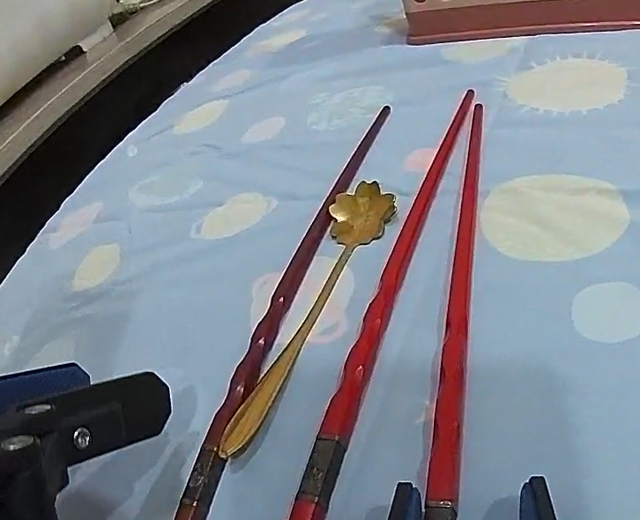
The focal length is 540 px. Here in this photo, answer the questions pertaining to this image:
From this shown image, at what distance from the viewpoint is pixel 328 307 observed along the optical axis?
0.617 feet

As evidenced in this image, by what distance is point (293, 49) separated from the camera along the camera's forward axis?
0.445 m

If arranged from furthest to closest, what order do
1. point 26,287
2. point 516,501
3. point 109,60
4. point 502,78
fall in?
point 109,60, point 26,287, point 502,78, point 516,501

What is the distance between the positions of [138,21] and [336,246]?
502 mm

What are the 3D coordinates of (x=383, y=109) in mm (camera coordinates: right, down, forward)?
(31, -81, 285)

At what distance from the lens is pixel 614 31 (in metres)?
0.285

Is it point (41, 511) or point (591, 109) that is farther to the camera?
point (591, 109)

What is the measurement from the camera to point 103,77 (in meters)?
0.460

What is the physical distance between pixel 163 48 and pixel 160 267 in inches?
22.60

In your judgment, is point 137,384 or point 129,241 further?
point 129,241

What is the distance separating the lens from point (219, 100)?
40.6 centimetres

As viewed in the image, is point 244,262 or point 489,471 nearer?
point 489,471

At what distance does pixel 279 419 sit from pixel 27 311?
0.703 ft

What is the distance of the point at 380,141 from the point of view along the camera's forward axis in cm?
26.2

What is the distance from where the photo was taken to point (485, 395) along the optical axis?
13.8 centimetres

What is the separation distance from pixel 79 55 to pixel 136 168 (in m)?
0.318

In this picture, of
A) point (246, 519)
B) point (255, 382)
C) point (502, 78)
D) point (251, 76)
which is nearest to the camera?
point (246, 519)

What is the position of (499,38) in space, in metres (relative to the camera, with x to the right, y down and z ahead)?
(0.105, -0.148, 0.323)

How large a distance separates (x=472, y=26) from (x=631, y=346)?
27.3cm

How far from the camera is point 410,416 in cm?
14.3

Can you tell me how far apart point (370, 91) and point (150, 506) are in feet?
0.820

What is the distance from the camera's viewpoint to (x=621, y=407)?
0.119 meters

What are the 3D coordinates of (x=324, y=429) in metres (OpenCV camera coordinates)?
(0.000, 0.046, 0.146)
